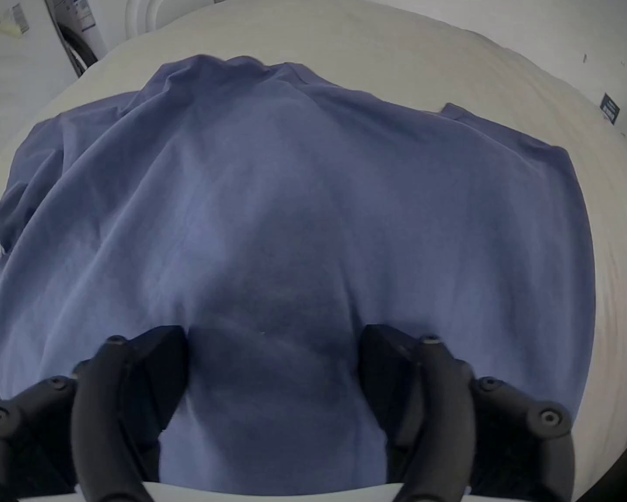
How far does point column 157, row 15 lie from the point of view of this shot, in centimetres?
37.5cm.
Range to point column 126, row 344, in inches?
3.2in.
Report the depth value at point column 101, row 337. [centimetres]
11.4cm.
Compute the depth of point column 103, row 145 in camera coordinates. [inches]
5.5in.
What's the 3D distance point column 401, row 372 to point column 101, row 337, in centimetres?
17.1cm.
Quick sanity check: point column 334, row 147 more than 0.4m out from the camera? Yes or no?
No.
